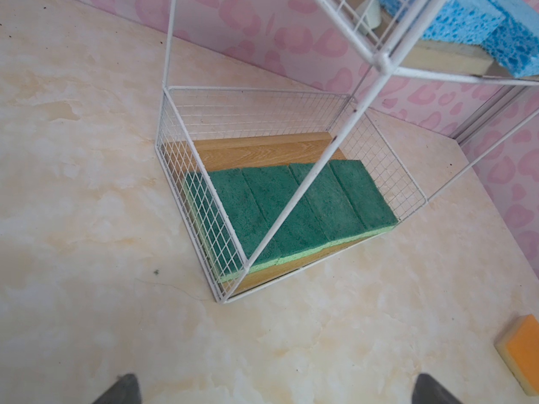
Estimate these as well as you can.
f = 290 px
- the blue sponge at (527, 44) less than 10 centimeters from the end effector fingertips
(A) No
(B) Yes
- A
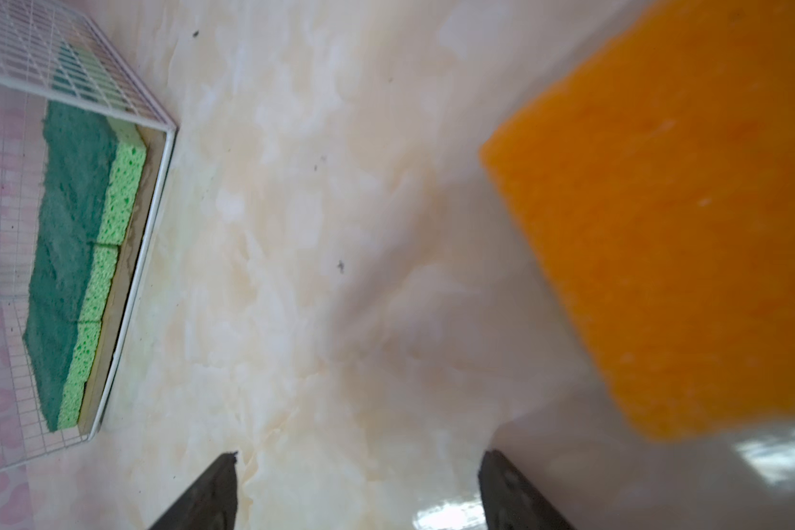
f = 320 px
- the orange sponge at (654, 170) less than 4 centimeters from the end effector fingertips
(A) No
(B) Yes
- A
